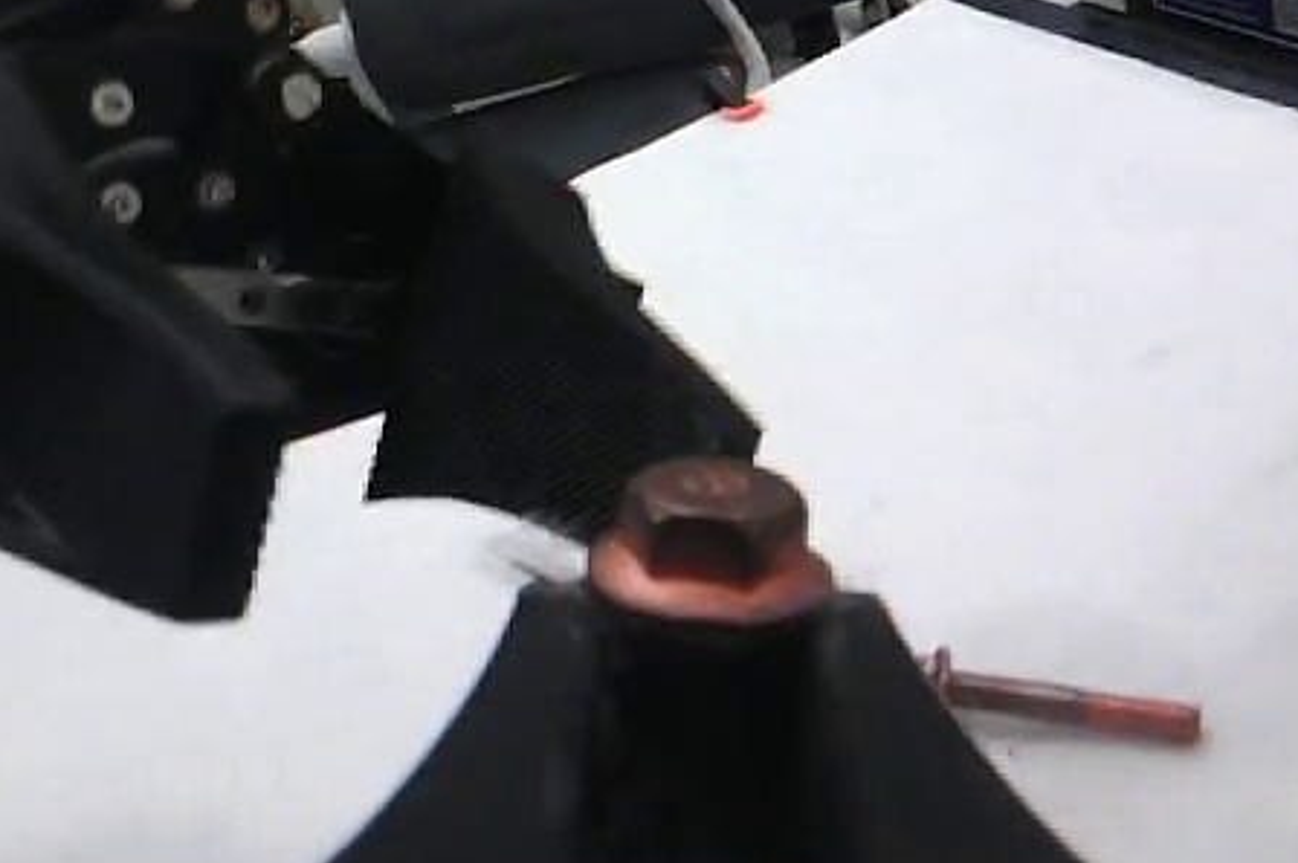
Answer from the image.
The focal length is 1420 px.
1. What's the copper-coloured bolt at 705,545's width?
roughly 17 mm
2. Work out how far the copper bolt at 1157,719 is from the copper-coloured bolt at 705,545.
Best guess: 288 mm.
